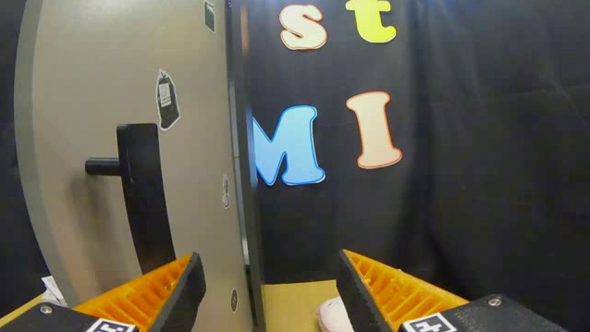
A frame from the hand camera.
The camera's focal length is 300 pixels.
(1) Which is closer to the camera if you compare the surface at (x=65, y=277) and the surface at (x=120, y=100)?
Solution: surface at (x=65, y=277)
(2) Between the surface at (x=50, y=199) and the surface at (x=139, y=116), which is nearer the lens?
Solution: surface at (x=50, y=199)
(3) How far away from the viewer does the surface at (x=248, y=99) sit? (Unit: centimetres) Number only.
Solution: 42.8
(4) Could you work out the distance between the surface at (x=120, y=100) and the surface at (x=65, y=277)? (Unit: centimetres) Number only.
Solution: 12.3
(5) depth from camera for the surface at (x=30, y=141)
(Unit: centimetres) Number only.
Solution: 8.6
(6) How far off is the surface at (x=120, y=18) from whoever took this picture? (Unit: centimetres) Number only.
Solution: 14.2
(7) Distance between the surface at (x=139, y=116) and the surface at (x=50, y=199) please
(Unit: centimetres) Number only.
Solution: 9.8
